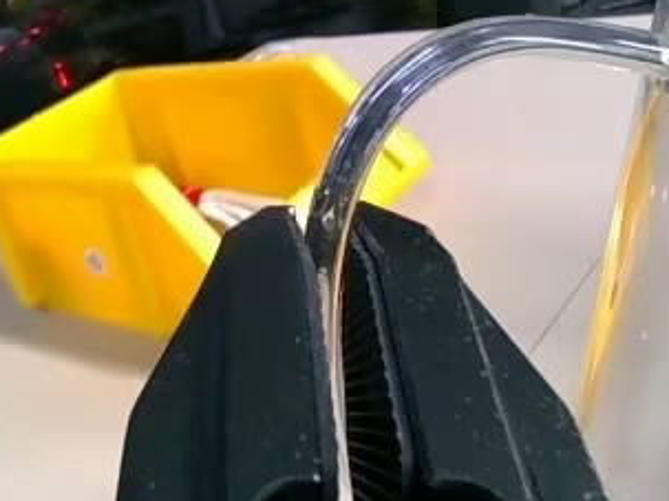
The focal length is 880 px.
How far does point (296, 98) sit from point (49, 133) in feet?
0.421

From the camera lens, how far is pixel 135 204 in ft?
1.021

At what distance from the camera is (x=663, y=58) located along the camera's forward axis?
0.346 feet

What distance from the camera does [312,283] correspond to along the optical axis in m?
0.078

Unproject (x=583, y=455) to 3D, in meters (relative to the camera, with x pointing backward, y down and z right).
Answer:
(-0.069, 0.015, 0.018)

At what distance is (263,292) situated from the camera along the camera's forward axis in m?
0.076

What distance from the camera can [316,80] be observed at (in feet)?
1.223

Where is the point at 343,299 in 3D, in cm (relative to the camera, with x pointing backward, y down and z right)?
(-8.4, 0.5, 0.1)

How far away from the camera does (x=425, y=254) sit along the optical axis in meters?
0.083

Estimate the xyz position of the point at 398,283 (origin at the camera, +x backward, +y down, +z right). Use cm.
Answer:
(-7.8, 0.3, 0.5)

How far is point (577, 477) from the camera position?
0.067 meters

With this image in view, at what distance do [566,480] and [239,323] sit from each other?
1.06 inches

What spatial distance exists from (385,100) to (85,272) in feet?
0.974

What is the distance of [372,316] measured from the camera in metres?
0.075

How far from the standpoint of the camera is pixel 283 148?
40.9cm
